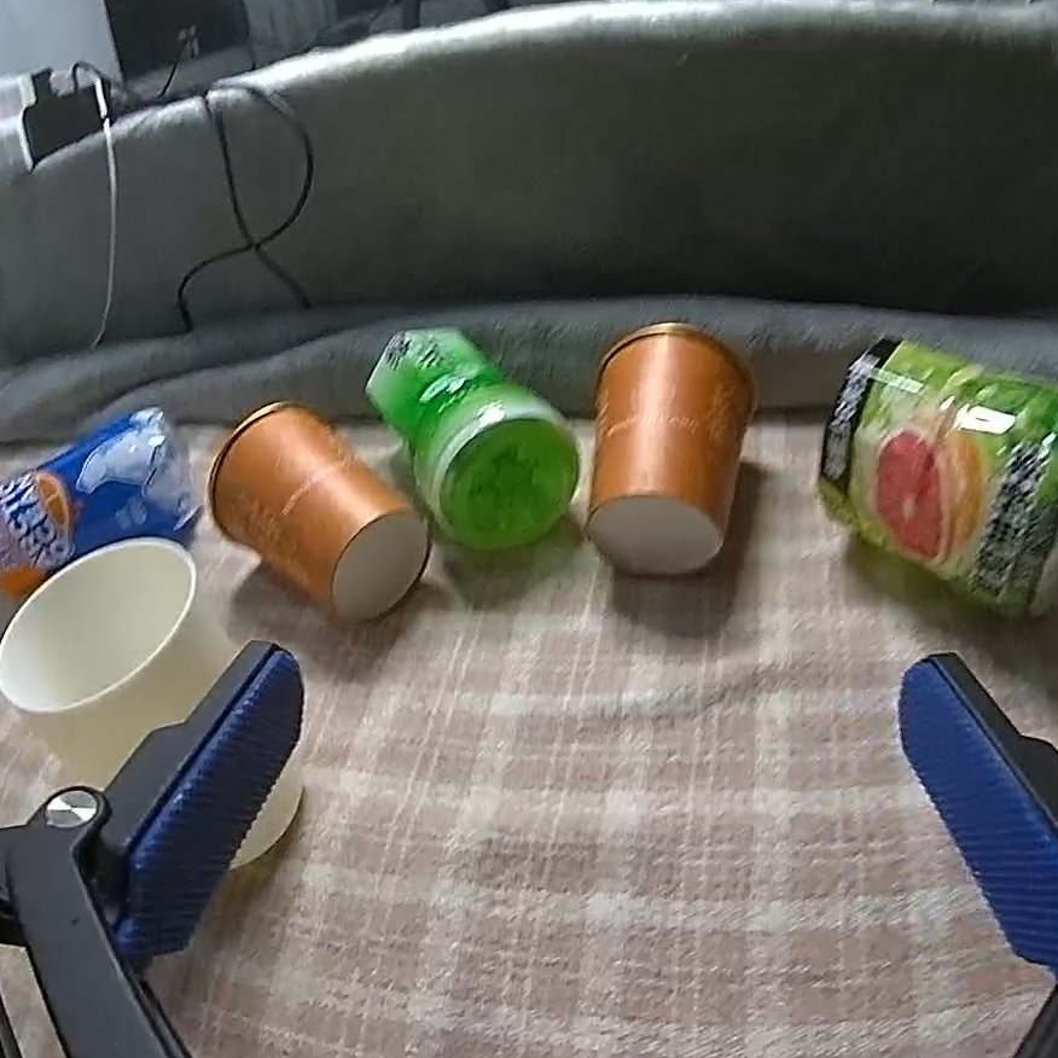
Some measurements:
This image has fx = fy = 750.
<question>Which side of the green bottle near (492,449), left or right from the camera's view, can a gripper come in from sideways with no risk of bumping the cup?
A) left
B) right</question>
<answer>A) left</answer>
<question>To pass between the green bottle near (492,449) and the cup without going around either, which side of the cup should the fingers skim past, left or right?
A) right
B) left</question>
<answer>B) left</answer>
